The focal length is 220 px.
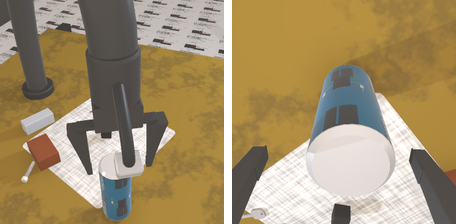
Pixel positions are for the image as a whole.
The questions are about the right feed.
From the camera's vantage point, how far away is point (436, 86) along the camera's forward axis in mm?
248

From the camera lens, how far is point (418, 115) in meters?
0.265

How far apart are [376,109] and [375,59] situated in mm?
98

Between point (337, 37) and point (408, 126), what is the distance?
133 millimetres

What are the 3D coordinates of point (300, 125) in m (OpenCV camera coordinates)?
(-0.054, 0.017, 0.271)

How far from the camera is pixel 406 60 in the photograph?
235 millimetres

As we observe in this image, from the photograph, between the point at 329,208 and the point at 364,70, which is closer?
the point at 364,70

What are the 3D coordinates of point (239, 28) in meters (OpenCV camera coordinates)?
(-0.104, -0.083, 0.221)

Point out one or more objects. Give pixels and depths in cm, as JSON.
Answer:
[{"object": "key", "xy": [256, 214], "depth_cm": 33.6}, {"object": "cube", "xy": [341, 214], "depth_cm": 31.5}, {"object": "can", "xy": [349, 136], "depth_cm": 11.9}]

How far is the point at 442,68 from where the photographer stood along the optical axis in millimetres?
239

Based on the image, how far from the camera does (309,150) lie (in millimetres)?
127

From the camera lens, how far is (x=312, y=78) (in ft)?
0.801

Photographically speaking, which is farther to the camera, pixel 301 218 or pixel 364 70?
pixel 301 218

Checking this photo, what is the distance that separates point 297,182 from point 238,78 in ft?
0.529

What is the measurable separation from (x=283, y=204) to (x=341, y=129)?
0.860 feet

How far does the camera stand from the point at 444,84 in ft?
0.811

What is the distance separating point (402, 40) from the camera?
0.743ft
